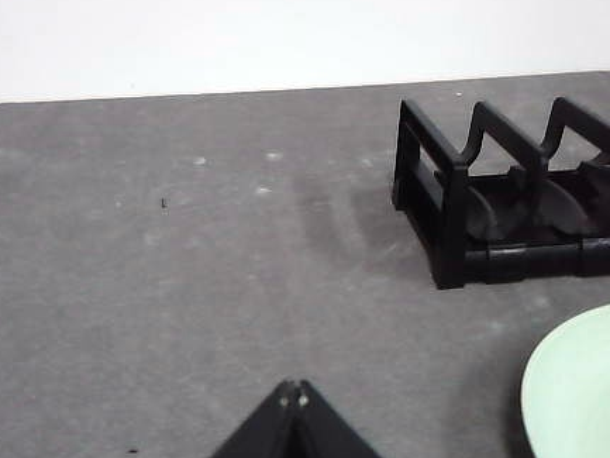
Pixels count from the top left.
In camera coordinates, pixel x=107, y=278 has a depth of 386 mm.
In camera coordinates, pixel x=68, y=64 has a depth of 690 mm.
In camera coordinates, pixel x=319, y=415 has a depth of 112 mm.
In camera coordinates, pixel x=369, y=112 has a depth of 659 mm.
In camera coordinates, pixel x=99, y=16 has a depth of 674 mm.
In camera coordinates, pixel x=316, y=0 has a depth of 701 mm.
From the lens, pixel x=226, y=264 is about 402 mm away.
